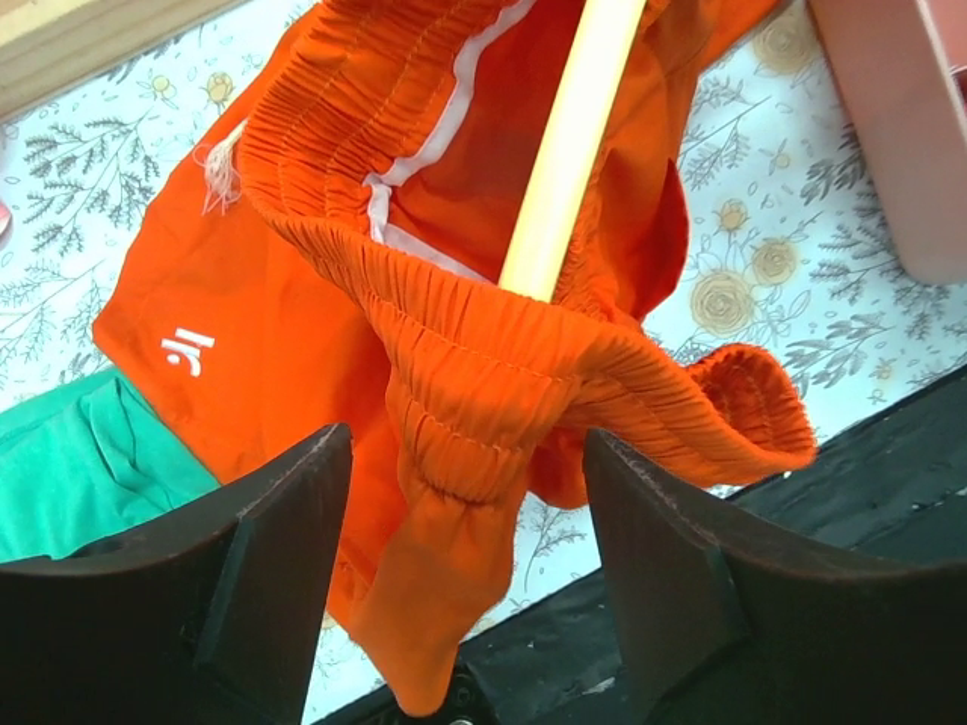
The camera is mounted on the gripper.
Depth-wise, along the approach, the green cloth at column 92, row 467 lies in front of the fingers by 9 centimeters.
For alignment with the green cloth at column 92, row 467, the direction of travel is left.
